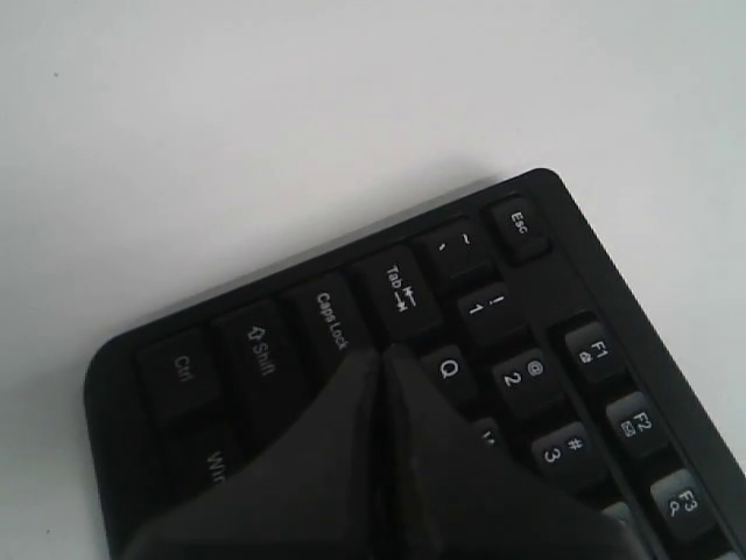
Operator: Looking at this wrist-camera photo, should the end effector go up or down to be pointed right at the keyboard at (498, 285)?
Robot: up
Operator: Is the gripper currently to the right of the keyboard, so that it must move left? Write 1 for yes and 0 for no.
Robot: 0
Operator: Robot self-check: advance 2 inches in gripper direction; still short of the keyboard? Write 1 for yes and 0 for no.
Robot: 0
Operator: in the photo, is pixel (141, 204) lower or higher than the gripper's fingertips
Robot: higher
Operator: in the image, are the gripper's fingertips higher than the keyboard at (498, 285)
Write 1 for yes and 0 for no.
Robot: 0
